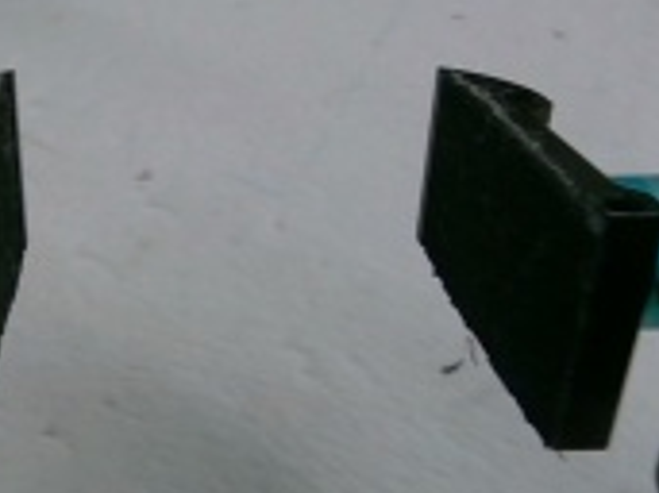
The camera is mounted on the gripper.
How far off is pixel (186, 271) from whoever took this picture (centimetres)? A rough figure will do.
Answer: approx. 17 centimetres
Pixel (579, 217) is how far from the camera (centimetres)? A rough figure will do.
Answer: approx. 8 centimetres
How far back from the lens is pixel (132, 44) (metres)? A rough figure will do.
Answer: approx. 0.21 metres
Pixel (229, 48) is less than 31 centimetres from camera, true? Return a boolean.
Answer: true
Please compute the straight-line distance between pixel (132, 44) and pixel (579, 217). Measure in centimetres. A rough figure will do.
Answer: approx. 15 centimetres
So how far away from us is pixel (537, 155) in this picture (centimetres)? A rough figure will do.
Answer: approx. 9 centimetres
